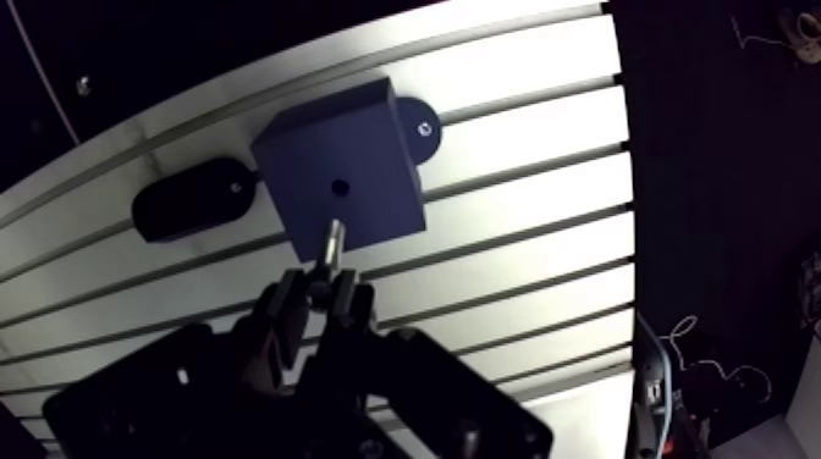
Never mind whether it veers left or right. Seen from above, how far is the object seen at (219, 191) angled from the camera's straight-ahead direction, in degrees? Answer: 79°
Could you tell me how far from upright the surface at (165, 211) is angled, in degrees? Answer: 82°
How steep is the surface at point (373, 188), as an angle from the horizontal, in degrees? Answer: 0°
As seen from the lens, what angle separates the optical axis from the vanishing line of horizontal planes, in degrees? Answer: 61°
